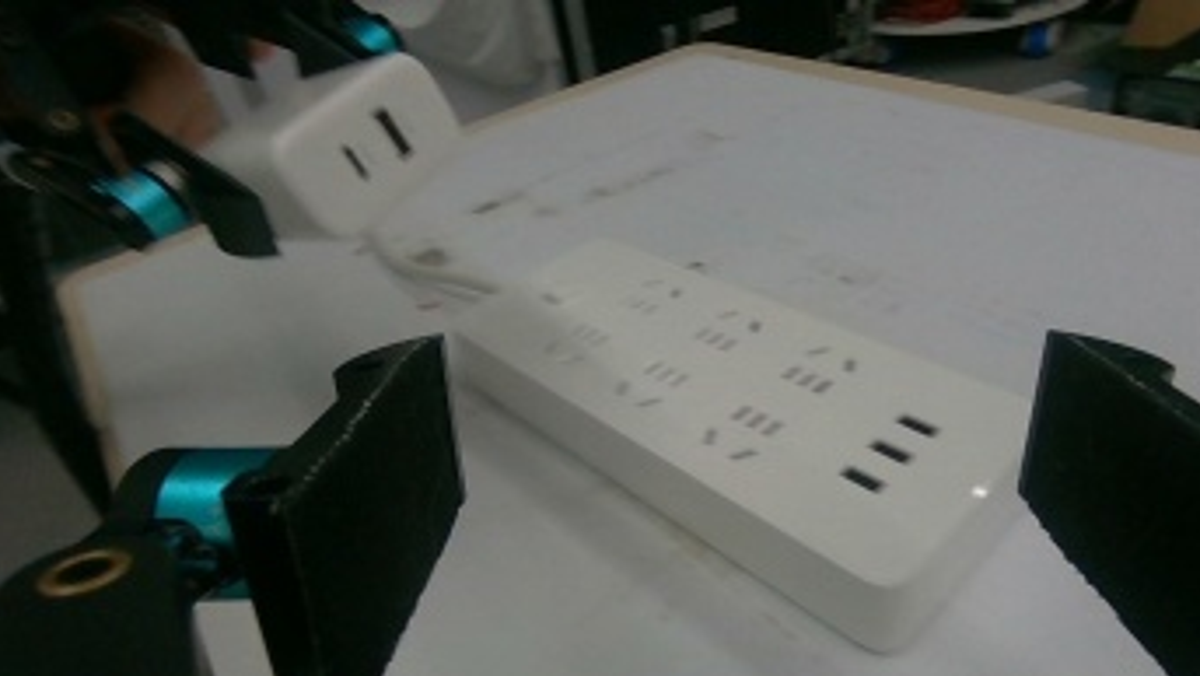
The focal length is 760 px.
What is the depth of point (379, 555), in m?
0.083
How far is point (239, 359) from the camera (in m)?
0.374
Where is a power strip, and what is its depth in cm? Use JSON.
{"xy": [823, 450], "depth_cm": 22.4}
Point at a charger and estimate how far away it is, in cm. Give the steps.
Location: (341, 148)
Edge pixels: (266, 207), (426, 70)
Span in the image = √((426 - 266)² + (207 - 70)²) = 211 px
True span ≈ 5.1 cm
Depth = focal length × true span / span in the image = 760 × 5.1 / 211 = 18.4 cm
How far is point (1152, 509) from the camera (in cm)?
8.3
